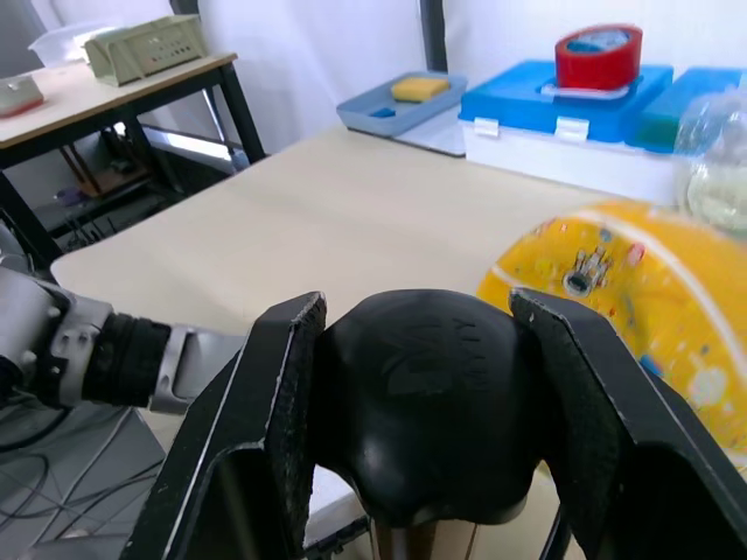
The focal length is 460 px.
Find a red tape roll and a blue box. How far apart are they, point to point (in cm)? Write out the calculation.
Red tape roll: at (598, 57), depth ≈ 52.4 cm
Blue box: at (356, 110), depth ≈ 85.5 cm
Difference across the image ≈ 29.6 cm
Depth difference = 85.5 - 52.4 = 33.1 cm
Total distance = √(difference across the image² + depth difference²) = √(29.6² + 33.1²) = 44.4 cm
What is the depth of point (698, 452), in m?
0.057
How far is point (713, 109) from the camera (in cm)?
42.4
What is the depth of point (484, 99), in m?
0.590
